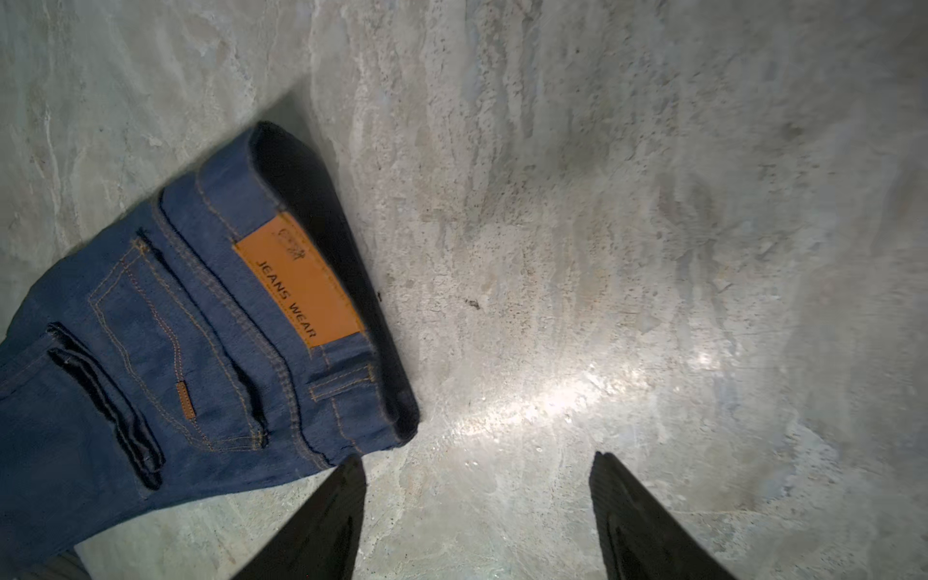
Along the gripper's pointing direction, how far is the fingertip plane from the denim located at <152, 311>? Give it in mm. Approximately 143 millimeters
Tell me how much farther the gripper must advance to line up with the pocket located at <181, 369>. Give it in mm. Approximately 132 millimeters
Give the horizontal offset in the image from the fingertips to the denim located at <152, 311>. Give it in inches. Left: 9.3 inches
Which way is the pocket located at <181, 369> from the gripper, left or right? Left
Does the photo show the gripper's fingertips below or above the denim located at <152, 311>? Below
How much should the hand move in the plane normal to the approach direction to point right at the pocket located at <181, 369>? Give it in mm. Left: 222 millimeters / down: 75 millimeters
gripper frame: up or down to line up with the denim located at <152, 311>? Down
